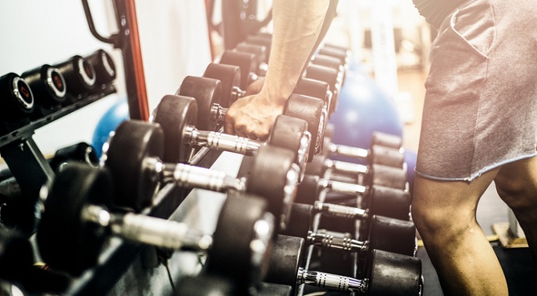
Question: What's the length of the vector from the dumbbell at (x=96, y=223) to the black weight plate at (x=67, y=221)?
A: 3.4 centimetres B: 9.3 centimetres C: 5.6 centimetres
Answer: C

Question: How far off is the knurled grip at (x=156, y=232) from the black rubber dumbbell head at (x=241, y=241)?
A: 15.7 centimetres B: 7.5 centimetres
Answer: A

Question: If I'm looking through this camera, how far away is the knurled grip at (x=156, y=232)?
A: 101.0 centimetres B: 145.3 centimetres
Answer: A

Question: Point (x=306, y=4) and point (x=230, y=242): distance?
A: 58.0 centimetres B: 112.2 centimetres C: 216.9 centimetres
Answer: A

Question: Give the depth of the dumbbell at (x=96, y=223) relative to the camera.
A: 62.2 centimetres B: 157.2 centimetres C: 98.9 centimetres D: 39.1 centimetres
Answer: C

